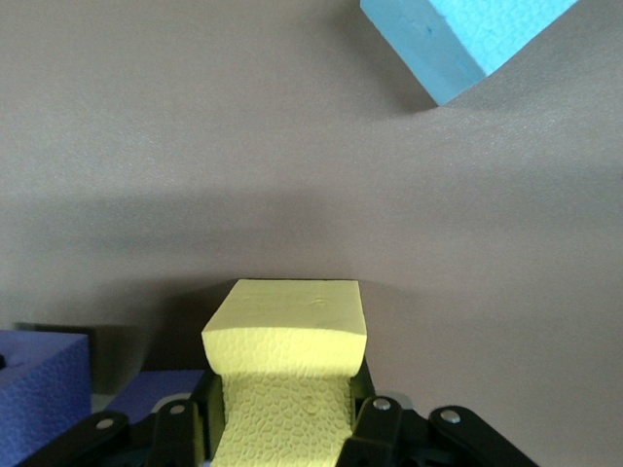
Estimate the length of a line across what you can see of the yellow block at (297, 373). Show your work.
True size ~ 5.0 cm
Edge pixels: (219, 373), (354, 373)
Size in pixels = 354 - 219 = 135 px
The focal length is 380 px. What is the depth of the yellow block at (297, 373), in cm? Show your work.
Depth = focal length * true size / size in pixels = 380 * 5.0 / 135 = 14.1 cm
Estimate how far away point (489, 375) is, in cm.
19.8
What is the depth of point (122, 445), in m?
0.104
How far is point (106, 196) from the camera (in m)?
0.195
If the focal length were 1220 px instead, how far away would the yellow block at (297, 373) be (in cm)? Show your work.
Depth = focal length * true size / size in pixels = 1220 * 5.0 / 135 = 45.2 cm
